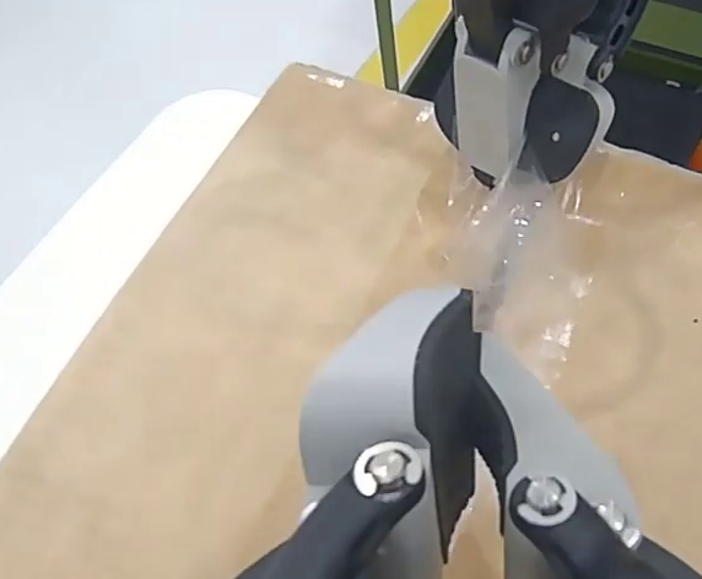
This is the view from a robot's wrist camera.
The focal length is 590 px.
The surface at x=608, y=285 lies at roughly 7.9 inches from the camera.
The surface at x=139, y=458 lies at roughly 7.5 inches from the camera.
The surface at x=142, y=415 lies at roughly 7.8 inches from the camera.
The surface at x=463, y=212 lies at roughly 8.9 inches from the camera.
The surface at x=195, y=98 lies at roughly 20.1 inches from the camera.
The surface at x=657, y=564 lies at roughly 2.9 inches from the camera.
